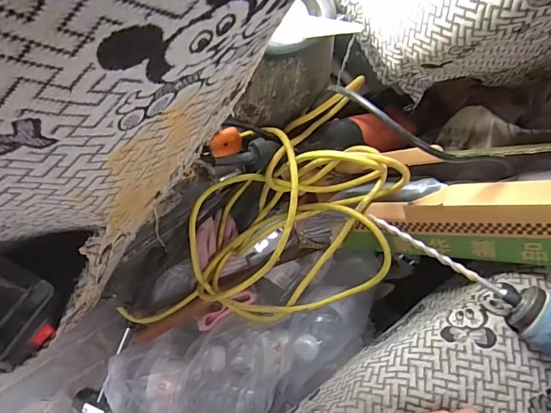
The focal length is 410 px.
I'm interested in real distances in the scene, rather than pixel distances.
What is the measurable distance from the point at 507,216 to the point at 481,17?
17.6 cm

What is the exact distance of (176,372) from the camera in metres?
0.542

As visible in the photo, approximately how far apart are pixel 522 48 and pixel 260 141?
281mm

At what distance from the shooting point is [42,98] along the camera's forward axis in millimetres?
117

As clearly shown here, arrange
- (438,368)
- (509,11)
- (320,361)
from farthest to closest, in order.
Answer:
1. (320,361)
2. (438,368)
3. (509,11)

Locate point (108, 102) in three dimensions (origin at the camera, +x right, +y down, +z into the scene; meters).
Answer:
(-0.057, -0.036, 0.138)

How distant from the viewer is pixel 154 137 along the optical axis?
0.199 metres

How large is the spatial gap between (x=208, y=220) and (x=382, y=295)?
315 millimetres

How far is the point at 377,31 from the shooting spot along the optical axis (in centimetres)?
46.1

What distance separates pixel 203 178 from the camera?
56.4 centimetres

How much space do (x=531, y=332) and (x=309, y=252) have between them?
0.303m

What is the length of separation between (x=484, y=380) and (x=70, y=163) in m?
0.385

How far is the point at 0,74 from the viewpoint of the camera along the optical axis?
100 millimetres

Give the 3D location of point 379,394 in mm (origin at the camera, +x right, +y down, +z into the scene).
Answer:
(94, 172, 377)

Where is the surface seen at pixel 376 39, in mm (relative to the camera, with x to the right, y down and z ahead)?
(115, -190, 470)

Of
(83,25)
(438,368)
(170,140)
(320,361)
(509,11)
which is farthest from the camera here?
(320,361)

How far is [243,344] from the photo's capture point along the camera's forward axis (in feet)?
1.766

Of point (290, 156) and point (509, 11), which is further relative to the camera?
point (290, 156)

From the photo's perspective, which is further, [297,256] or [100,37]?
[297,256]

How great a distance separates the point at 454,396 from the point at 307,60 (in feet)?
1.164

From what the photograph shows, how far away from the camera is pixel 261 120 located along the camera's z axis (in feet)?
1.667

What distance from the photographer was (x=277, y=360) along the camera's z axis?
0.544 metres

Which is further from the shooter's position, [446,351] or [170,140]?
[446,351]
